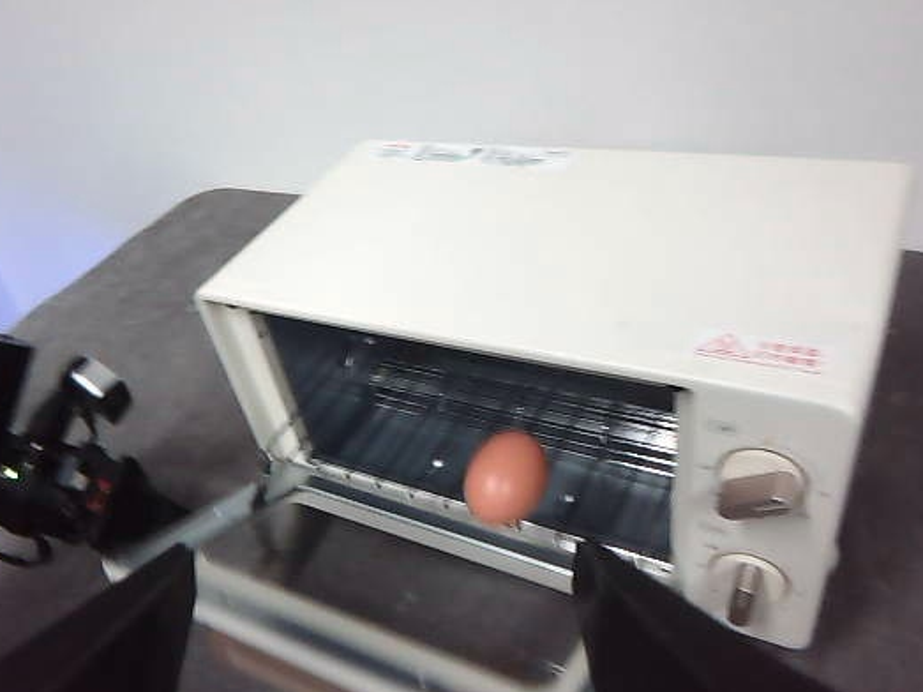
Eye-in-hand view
forward gap from the fingertips along the approach axis to the toaster oven at column 634, row 253:
12.4 inches.
the toaster oven at column 634, row 253 left/right of gripper:
Right.
